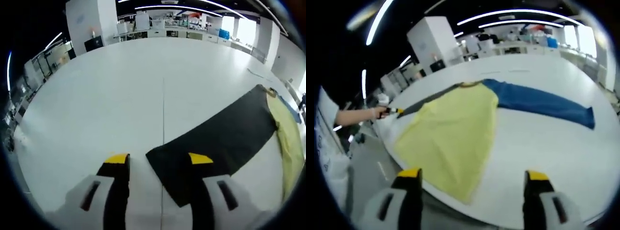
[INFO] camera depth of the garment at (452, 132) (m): 0.255
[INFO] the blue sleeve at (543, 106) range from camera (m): 0.212
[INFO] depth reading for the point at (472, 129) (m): 0.238
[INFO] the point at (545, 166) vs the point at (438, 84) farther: point at (438, 84)
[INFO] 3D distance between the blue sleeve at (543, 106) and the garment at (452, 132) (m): 0.251
